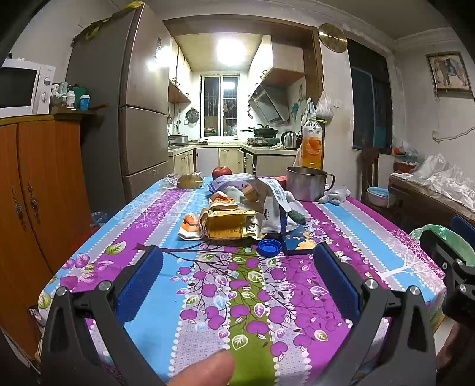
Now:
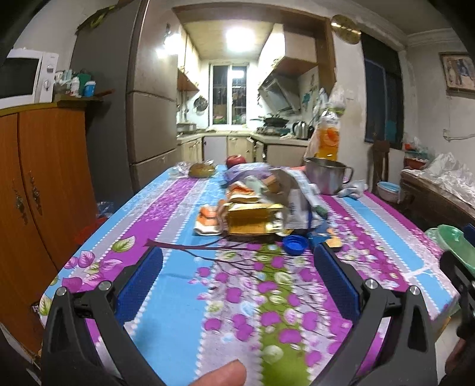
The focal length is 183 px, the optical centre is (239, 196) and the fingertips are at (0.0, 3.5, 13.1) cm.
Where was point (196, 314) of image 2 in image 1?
[174, 305]
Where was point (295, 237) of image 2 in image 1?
[270, 240]
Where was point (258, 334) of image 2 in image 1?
[228, 324]
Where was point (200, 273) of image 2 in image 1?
[181, 272]
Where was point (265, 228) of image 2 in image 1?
[241, 232]
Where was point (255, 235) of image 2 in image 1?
[232, 239]
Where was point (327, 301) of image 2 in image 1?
[295, 298]
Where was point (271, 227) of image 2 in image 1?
[247, 231]
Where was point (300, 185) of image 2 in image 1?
[275, 192]
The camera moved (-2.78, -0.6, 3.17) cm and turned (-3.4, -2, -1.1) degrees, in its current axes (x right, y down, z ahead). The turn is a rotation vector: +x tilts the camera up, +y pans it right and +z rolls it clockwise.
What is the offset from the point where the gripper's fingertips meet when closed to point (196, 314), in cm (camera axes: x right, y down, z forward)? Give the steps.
In image 1: (174, 305)
Lens distortion: significant, but it mostly cancels in the depth
With the camera's turn undone = (174, 305) rotated by (3.4, 2, 1.1) degrees = (181, 288)
Parallax in y = 288 − 314 = -26 px
Pixels from centre = 288 − 196 = 92 px
Depth = (focal length × move down − pixels from centre × move ahead) ÷ parallax = (183 × (-0.6) − 92 × 3.17) ÷ (-26) = (-109.8 − 291.64) ÷ (-26) = -401.44 ÷ (-26) = 15.4 cm
Right of the camera ≈ -4.5 cm
Down from the camera ≈ 12.0 cm
Offset = (right, down, depth) − fingertips = (-4.5, 12.0, 15.4) − (0.0, 3.5, 13.1) = (-4.5, 8.5, 2.3) cm
Is that point where the fingertips would close? no
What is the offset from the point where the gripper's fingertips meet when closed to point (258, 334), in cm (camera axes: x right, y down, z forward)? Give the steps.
In image 1: (228, 324)
Lens distortion: too large to triangulate
Depth ≈ 14.3 cm
Right of the camera ≈ 1.9 cm
Down from the camera ≈ 13.8 cm
Offset = (right, down, depth) − fingertips = (1.9, 13.8, 14.3) − (0.0, 3.5, 13.1) = (1.9, 10.3, 1.2) cm
Is that point where the fingertips would close? no
